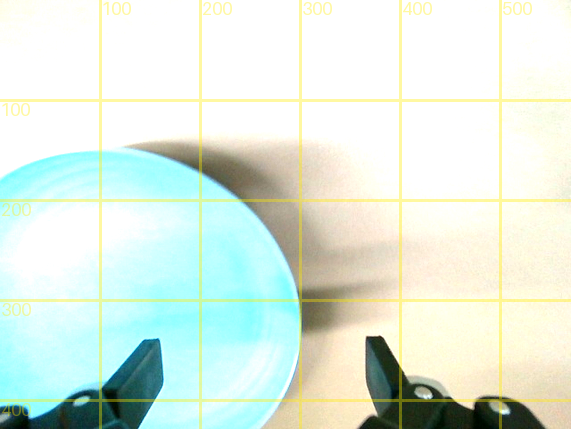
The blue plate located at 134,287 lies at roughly 0.207 m from the camera.
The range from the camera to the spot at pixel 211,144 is 0.188 m.
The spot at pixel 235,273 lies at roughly 0.203 m from the camera.
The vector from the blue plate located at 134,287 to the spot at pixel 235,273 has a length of 0.062 m.
